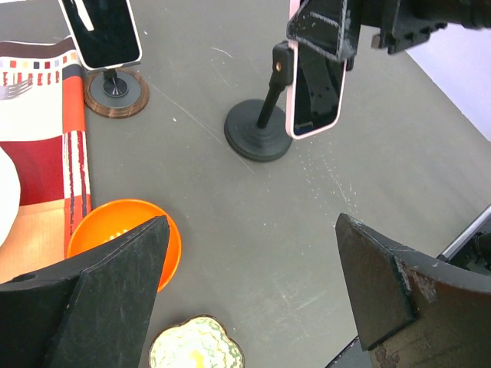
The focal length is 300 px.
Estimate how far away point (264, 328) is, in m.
0.371
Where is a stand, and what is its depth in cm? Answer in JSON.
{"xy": [116, 93], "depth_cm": 44.1}
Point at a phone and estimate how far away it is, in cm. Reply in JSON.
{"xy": [101, 24], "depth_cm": 35.8}
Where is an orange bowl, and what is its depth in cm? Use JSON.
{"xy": [113, 218], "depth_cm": 33.9}
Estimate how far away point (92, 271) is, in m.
0.081
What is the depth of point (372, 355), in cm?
10.4
